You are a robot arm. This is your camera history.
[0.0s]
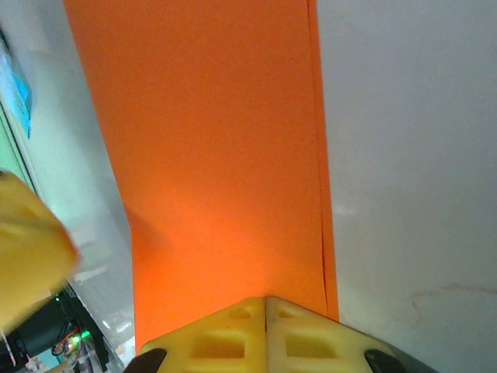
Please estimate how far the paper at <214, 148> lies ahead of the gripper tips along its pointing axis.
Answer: Around 0.6 in forward.
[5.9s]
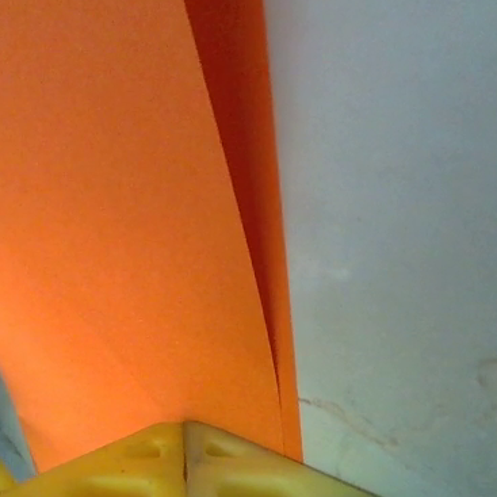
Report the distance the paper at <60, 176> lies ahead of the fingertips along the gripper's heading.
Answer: The paper at <60, 176> is 0.7 in ahead.
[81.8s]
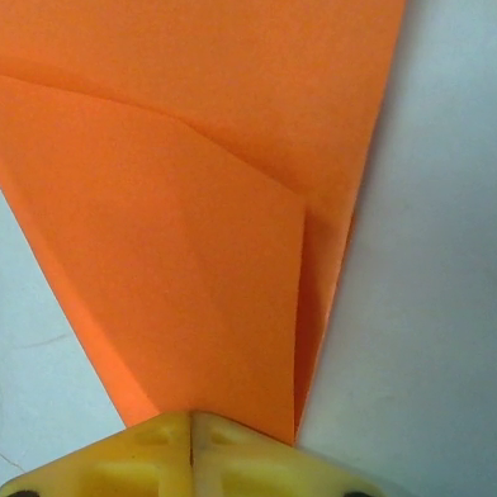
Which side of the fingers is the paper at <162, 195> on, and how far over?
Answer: Close to 0.2 in left.
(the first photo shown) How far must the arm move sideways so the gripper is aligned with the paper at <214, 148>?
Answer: Close to 0.5 in left.
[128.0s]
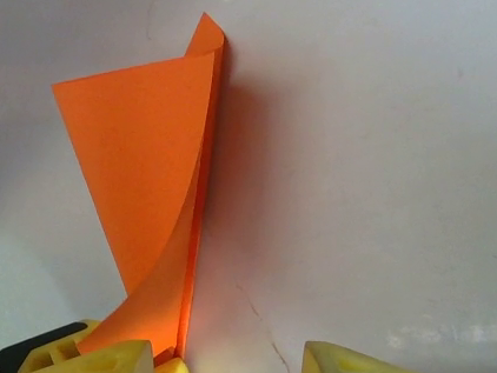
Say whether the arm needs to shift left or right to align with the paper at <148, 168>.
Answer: Should be left.
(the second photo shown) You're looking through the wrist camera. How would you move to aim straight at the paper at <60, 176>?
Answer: Move 0.9 in left and 1.7 in up.
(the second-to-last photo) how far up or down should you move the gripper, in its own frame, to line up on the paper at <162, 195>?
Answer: It's 1.8 in up.
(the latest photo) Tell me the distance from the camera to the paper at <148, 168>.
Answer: 6.9 in from the camera.
